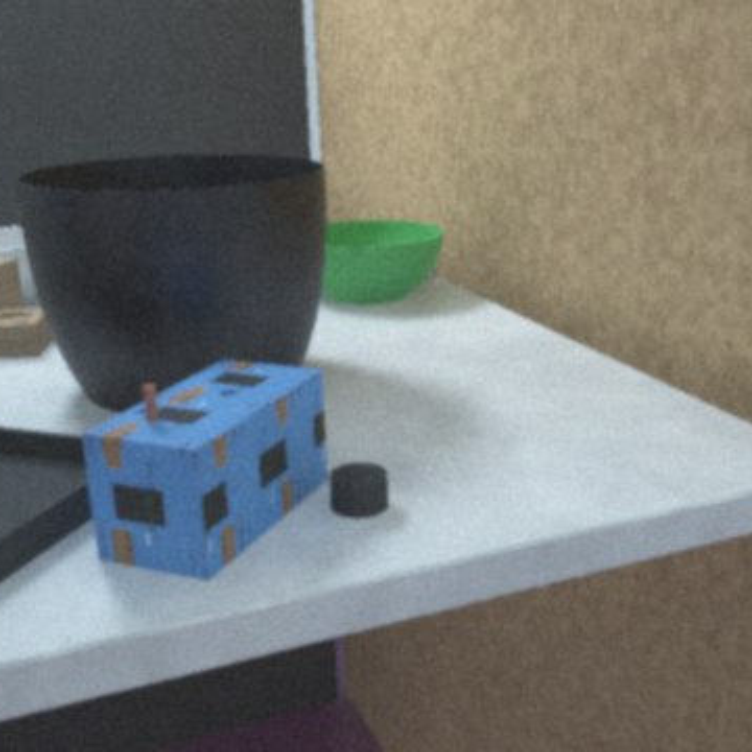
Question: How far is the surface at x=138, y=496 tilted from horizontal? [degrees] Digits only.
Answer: 90

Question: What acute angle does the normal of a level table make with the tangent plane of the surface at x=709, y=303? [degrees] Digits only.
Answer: 0

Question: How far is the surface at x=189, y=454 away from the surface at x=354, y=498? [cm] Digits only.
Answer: 11.8

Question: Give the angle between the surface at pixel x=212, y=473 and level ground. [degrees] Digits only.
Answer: 90

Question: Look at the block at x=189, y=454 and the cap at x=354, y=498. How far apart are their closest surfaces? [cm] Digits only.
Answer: 1.8

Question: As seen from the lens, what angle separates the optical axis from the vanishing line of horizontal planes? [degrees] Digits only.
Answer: 18

